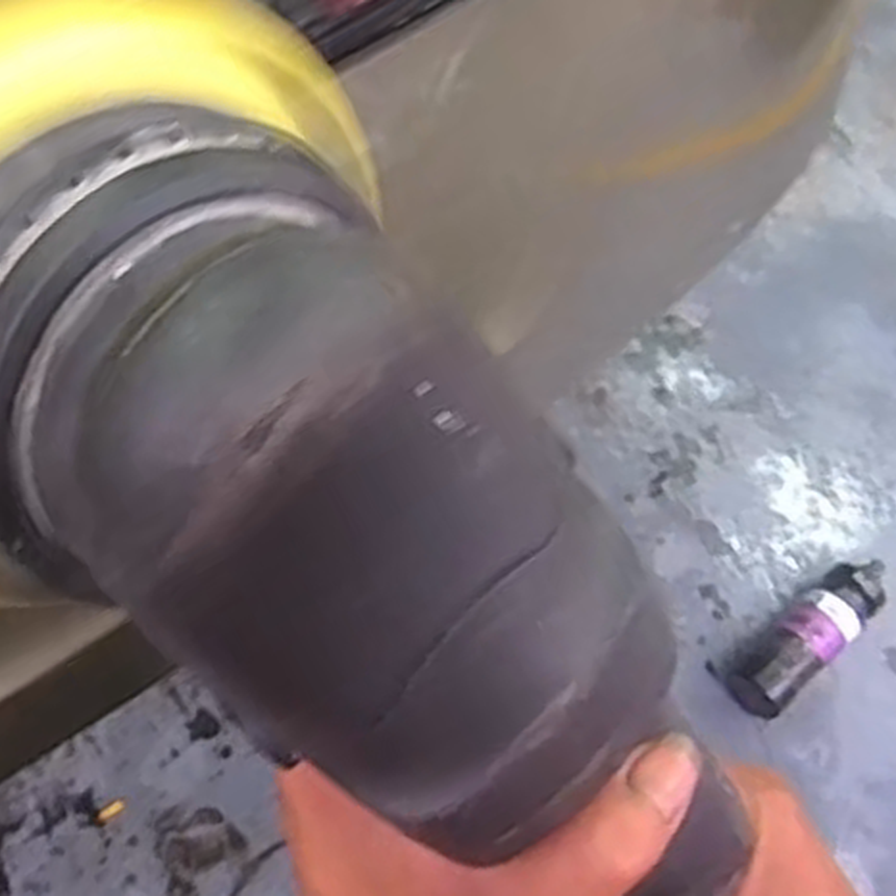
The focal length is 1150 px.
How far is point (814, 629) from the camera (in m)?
1.588
